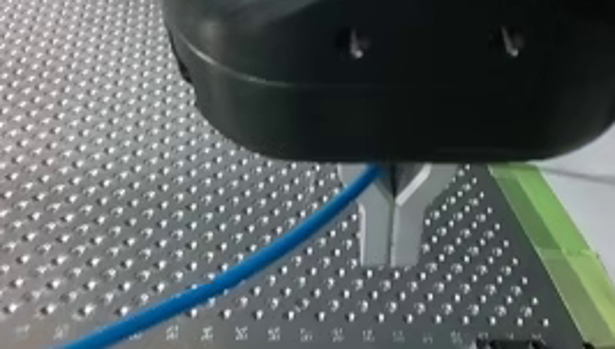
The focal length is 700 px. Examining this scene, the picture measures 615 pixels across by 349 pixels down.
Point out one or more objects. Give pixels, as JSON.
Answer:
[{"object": "blue cable", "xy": [188, 301]}]

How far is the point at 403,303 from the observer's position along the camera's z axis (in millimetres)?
463

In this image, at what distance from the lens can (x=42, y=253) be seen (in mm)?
441

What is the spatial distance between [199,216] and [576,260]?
0.954ft

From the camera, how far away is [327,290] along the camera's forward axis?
45.9 cm

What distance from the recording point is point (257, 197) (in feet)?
1.725

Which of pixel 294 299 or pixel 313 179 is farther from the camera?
pixel 313 179

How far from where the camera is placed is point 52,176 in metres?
0.501

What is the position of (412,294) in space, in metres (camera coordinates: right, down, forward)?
(0.072, 0.082, 0.471)

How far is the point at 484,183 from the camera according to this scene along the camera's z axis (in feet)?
1.968

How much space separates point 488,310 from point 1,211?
329mm

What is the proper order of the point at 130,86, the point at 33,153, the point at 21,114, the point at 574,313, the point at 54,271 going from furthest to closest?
the point at 130,86 > the point at 21,114 > the point at 33,153 > the point at 574,313 > the point at 54,271

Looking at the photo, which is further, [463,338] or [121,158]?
[121,158]

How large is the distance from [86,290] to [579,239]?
0.379 meters

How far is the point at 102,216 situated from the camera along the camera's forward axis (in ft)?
1.566

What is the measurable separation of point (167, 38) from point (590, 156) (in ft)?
1.415

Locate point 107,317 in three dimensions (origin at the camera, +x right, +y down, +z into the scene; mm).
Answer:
(-115, 83, 409)

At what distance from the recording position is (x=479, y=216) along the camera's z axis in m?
0.561
